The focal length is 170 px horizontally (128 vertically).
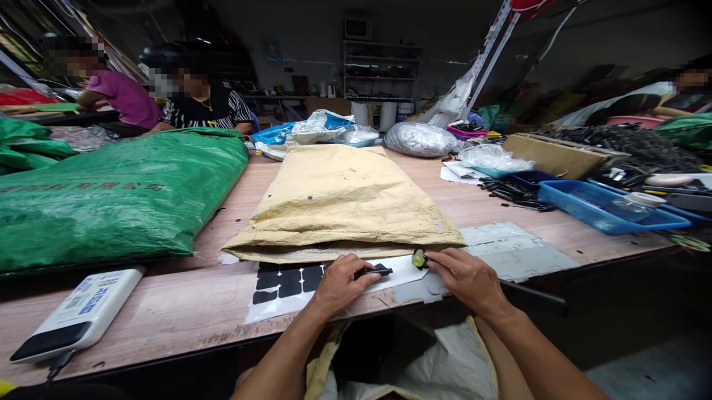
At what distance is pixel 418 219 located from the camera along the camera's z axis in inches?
17.65

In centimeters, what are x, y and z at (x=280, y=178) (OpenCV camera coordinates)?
(-25.1, -8.7, 56.1)

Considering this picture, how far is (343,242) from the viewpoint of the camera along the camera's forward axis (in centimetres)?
40.3

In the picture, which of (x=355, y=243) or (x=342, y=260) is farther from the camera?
(x=355, y=243)

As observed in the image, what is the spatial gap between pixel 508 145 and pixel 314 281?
107.9 cm

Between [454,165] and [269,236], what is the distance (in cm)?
90.0

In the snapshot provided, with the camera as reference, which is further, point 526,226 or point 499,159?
point 499,159

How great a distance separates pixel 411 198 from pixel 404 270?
0.25 meters

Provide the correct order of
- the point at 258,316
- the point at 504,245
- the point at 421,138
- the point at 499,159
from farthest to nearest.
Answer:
the point at 421,138
the point at 499,159
the point at 504,245
the point at 258,316

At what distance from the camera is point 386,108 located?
3.61m

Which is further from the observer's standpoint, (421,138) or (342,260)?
(421,138)

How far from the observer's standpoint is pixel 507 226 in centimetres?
49.2

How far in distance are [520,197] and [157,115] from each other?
2.86m

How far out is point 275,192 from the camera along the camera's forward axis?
0.50m

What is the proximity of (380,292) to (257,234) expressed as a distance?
28.3cm

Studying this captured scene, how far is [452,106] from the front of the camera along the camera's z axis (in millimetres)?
1140

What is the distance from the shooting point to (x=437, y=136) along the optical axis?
34.56 inches

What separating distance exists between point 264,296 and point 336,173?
43.1 cm

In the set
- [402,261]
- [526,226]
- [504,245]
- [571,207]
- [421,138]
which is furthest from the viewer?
[421,138]

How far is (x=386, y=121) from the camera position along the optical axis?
3704 millimetres

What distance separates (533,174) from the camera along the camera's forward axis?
2.441 ft

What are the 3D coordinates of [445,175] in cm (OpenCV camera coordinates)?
(38.4, -13.4, 76.2)

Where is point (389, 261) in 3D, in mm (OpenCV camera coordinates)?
(67, 179, 372)
